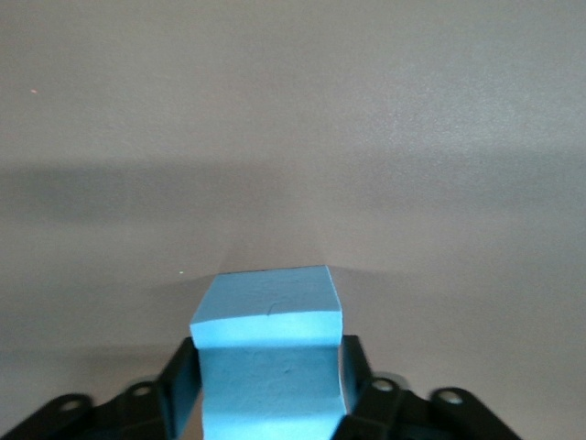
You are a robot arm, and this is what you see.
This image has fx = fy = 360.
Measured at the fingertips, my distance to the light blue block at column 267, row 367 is 0.022 metres.
